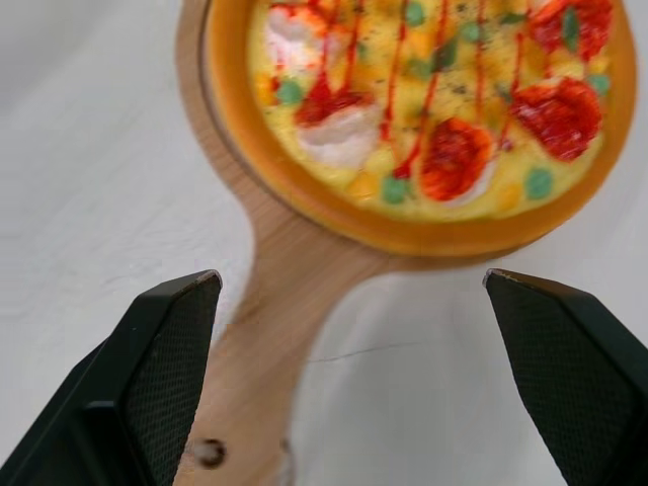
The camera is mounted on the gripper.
A string stretched from the surface at x=609, y=31 to the surface at x=270, y=289 would measure 18 cm.
The surface at x=584, y=93 is at a depth of 16 cm.
The surface at x=487, y=281 is at a depth of 11 cm.
Relative to the camera, the surface at x=133, y=337 sits at a depth of 7 cm.
Taking the surface at x=560, y=357 as the reference, the surface at x=609, y=31 is farther away by 9 cm.
Relative to the camera, the surface at x=381, y=189 sits at a depth of 15 cm.
